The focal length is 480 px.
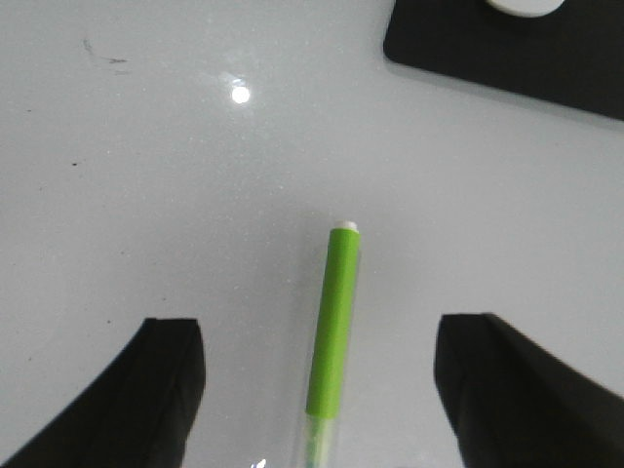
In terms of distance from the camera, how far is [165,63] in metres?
0.299

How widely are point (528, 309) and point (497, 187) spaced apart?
0.232 ft

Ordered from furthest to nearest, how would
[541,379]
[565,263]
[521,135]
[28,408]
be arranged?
1. [521,135]
2. [565,263]
3. [28,408]
4. [541,379]

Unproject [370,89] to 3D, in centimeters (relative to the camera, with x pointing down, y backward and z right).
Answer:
(-8.2, -29.7, 3.8)

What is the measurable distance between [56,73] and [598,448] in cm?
32.4

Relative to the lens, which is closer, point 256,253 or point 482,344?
point 482,344

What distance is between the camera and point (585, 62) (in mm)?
302

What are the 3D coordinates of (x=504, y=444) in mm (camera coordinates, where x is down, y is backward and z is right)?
(34, -75, 30)

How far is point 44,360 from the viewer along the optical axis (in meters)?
0.252

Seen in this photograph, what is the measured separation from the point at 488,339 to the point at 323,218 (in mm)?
181

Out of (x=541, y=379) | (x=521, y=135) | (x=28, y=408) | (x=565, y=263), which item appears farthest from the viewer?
(x=521, y=135)

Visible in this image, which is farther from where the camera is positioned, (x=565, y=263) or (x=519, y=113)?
(x=519, y=113)

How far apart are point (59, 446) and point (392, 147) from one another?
0.244 metres

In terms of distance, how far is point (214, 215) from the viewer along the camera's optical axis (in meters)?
0.273

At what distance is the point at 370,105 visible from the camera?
0.963ft

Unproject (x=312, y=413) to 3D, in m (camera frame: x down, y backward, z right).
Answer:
(0.093, -0.235, 0.002)

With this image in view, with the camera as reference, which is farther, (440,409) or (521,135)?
(521,135)

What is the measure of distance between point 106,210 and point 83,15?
13.2 centimetres

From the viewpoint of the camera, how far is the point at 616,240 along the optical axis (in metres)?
0.274

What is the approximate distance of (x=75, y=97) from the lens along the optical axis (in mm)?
291

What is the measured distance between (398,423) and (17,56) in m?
0.309

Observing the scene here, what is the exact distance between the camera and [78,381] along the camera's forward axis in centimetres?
24.9

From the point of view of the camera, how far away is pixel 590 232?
0.901 ft
